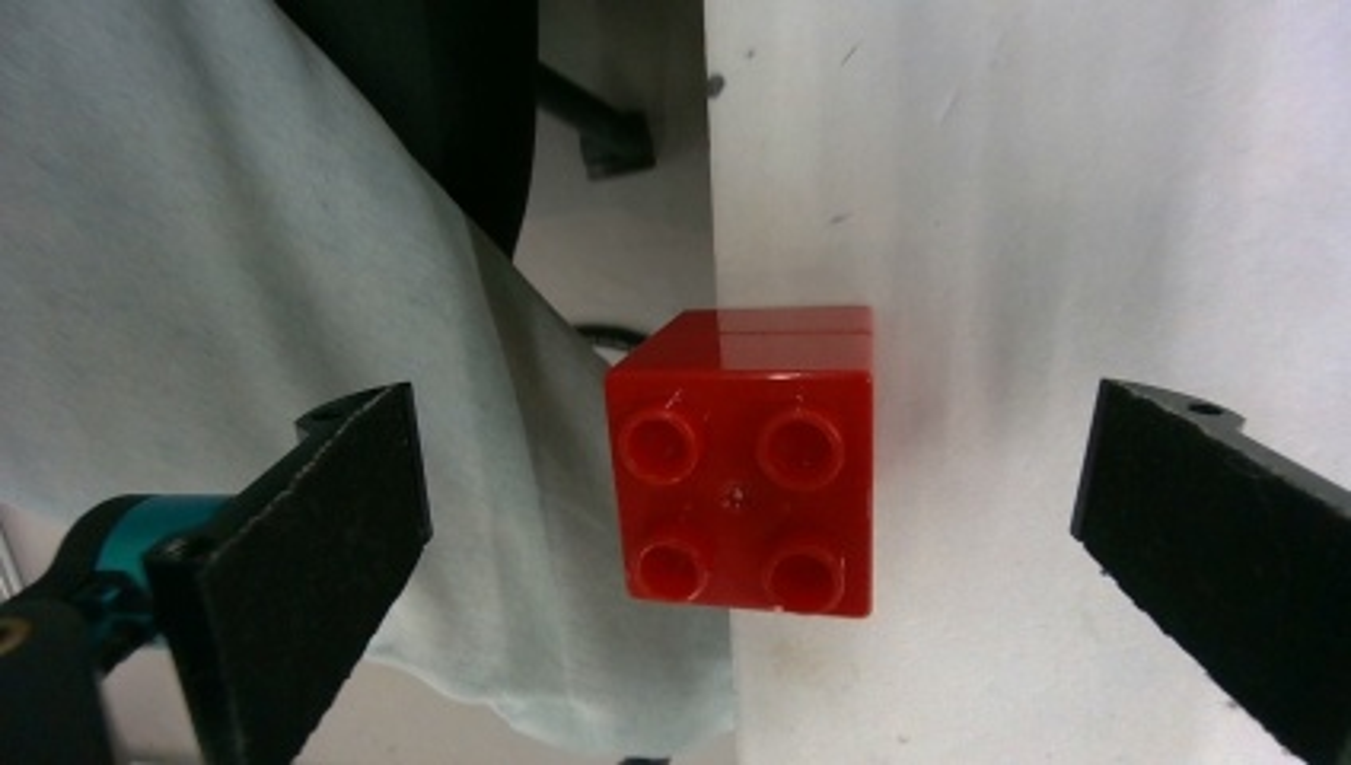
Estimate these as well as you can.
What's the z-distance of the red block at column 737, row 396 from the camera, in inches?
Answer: 3.1
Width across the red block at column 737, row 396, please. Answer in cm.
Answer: 3.0
